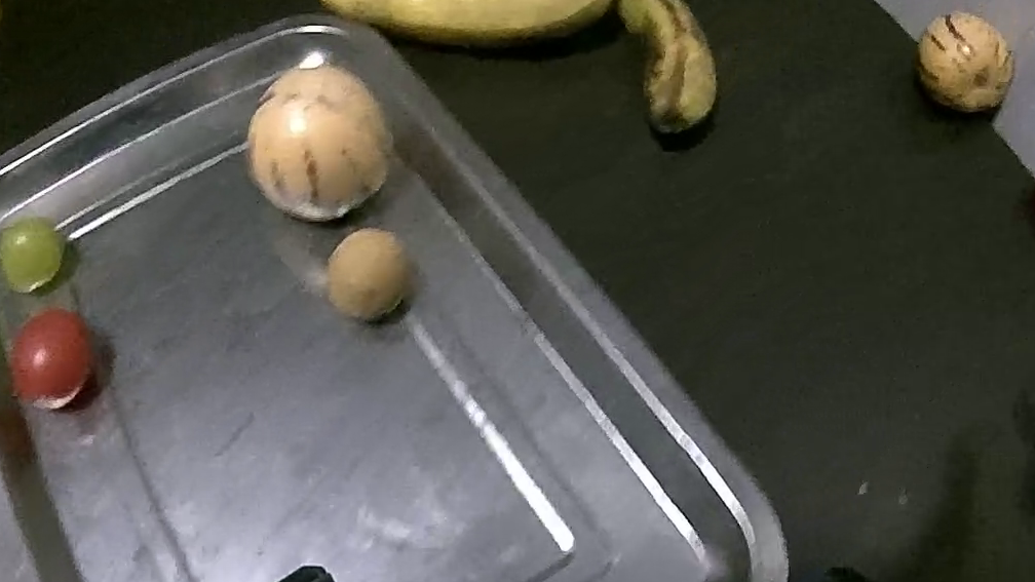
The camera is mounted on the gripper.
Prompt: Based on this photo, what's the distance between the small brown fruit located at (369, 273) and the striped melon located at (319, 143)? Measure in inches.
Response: about 1.9 in

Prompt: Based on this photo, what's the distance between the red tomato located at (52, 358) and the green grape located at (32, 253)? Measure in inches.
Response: about 2.1 in

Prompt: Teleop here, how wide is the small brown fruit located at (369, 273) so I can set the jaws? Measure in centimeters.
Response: about 2.9 cm

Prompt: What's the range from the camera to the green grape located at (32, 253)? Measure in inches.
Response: about 8.7 in

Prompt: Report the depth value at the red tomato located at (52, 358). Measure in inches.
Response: about 7.9 in

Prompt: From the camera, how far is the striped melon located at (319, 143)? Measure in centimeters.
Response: about 22.8 cm

